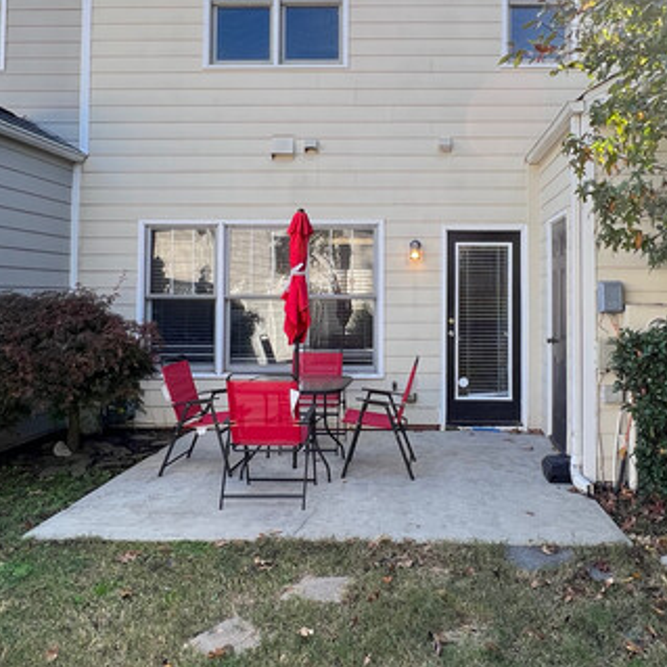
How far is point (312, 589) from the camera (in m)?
3.57
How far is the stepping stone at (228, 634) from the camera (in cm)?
304.9
